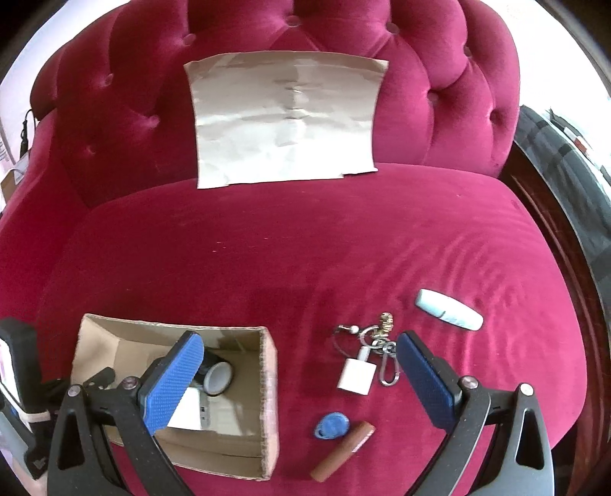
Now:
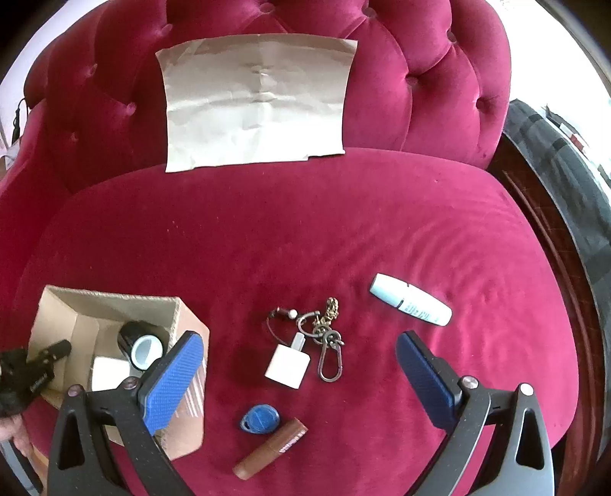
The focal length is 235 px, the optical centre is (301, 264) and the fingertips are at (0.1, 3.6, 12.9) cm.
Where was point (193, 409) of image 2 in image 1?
[267, 425]
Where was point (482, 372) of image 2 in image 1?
[507, 369]
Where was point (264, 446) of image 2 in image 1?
[336, 450]
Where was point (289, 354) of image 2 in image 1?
[358, 365]
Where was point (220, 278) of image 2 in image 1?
[278, 298]
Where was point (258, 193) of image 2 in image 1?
[303, 212]
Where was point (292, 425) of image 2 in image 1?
[361, 428]
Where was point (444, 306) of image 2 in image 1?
[477, 313]
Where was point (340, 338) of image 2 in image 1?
[395, 348]
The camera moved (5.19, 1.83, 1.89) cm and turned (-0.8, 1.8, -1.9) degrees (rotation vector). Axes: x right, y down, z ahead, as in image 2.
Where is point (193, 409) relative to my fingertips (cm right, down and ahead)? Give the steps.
Same point in image 1: (267, 425)
Lens distortion: too large to triangulate
Estimated depth ≈ 14.4 cm
Right of the camera ≈ -8.5 cm
Down from the camera ≈ 11.3 cm
Offset = (right, down, depth) - fingertips = (-8.5, 11.3, 14.4) - (0.1, 3.6, 12.9) = (-8.6, 7.7, 1.5) cm
Between the fingers? no
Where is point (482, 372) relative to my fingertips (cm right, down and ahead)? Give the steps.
Same point in image 1: (507, 369)
Lens distortion: too large to triangulate
Estimated depth ≈ 17.8 cm
Right of the camera ≈ 19.7 cm
Down from the camera ≈ 11.7 cm
Offset = (right, down, depth) - fingertips = (19.7, 11.7, 17.8) - (0.1, 3.6, 12.9) = (19.6, 8.1, 4.9) cm
Between the fingers? no
